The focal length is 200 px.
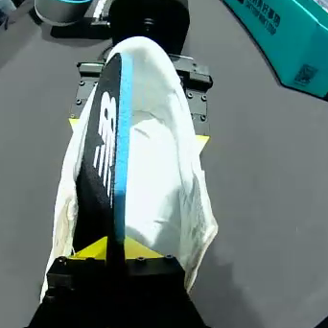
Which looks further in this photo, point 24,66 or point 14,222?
point 24,66

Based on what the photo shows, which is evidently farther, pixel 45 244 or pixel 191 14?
pixel 191 14

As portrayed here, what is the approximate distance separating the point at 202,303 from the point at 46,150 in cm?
23.0

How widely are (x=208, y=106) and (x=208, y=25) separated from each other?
0.774 feet

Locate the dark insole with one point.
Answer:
(97, 150)

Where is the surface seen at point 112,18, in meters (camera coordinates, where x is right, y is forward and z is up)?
(-0.034, 0.133, 0.120)

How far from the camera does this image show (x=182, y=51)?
29.4 centimetres

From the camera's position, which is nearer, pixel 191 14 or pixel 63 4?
pixel 63 4

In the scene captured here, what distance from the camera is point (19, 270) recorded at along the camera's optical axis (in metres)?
0.14

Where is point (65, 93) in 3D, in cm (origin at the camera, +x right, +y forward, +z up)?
(-12.5, 23.3, 9.5)

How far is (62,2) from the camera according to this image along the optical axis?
0.21 meters

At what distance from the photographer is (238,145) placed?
0.23 meters

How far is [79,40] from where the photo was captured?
0.934 ft

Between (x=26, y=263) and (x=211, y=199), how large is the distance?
0.646ft

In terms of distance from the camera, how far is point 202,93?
0.621 feet

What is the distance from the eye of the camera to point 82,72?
0.559 feet

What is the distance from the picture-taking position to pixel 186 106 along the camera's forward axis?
0.13m

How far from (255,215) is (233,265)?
58 mm
